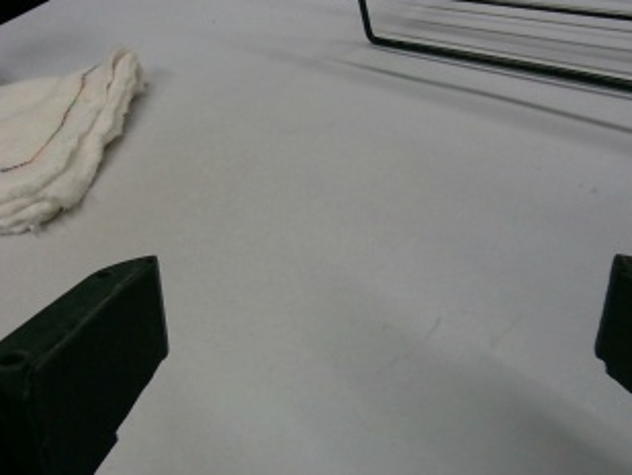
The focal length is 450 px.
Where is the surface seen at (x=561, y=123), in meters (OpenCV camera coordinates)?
(0.108, -0.050, 0.190)

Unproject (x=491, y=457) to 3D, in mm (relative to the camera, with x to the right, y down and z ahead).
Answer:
(48, 60, 117)

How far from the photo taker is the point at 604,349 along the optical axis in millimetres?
83

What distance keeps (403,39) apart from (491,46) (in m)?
0.054

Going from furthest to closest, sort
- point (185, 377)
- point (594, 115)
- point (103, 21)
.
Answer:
point (103, 21) > point (594, 115) > point (185, 377)

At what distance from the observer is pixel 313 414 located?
138mm

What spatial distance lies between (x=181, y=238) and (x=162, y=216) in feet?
0.072

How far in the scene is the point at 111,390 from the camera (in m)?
0.073

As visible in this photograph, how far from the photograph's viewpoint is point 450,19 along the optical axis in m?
0.271

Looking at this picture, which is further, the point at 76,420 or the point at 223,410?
the point at 223,410

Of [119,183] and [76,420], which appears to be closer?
[76,420]

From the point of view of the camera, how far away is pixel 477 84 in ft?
0.729

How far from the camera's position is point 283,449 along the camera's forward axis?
13.4cm

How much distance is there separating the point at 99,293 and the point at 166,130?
21.7cm

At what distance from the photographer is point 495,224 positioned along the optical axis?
0.166 meters

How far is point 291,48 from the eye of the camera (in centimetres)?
30.1

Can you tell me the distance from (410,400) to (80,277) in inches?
6.19

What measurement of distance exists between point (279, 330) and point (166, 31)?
1.048 feet

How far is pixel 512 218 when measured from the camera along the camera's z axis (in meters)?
0.165

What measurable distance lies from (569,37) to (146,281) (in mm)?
247

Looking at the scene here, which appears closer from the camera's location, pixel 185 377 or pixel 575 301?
pixel 575 301

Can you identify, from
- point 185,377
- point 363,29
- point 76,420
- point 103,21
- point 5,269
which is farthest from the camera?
point 103,21

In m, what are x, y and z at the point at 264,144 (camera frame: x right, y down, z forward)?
(-0.027, -0.049, 0.237)
